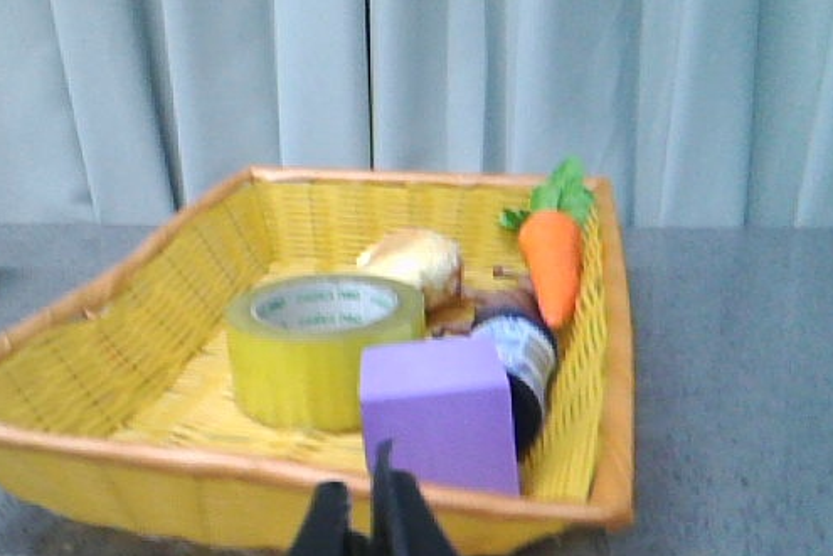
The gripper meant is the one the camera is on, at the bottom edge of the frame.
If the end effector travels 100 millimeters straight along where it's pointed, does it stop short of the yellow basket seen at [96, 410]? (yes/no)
Yes

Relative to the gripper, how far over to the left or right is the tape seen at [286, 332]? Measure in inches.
Left 1.5 inches

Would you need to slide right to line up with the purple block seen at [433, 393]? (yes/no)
Yes

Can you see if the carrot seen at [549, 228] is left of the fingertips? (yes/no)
No

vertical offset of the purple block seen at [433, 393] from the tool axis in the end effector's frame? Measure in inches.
Down 2.8 inches

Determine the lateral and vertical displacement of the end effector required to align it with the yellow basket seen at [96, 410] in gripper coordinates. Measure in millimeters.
Left 137 millimeters; down 127 millimeters

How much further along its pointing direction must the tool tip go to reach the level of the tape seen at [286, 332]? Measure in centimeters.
About 29.4 centimeters

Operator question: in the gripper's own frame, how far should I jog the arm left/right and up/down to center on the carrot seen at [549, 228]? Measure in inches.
Right 4.8 inches; down 2.5 inches

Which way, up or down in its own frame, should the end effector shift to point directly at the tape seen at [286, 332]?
Down

